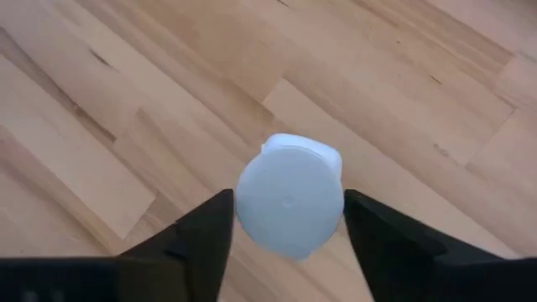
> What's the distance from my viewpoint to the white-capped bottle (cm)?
About 10.4 centimetres
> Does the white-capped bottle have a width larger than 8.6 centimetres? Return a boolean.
False
